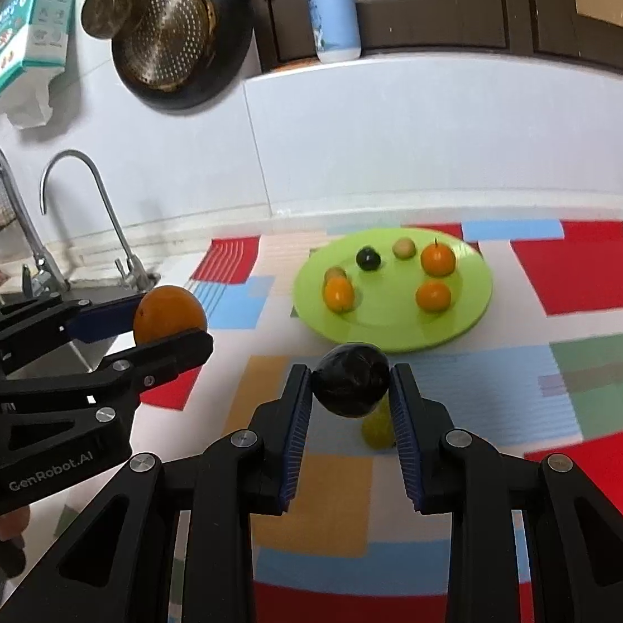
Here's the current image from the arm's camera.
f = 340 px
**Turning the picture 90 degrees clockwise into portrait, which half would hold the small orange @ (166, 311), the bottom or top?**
top

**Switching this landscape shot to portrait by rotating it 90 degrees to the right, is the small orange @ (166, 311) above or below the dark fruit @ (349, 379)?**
above

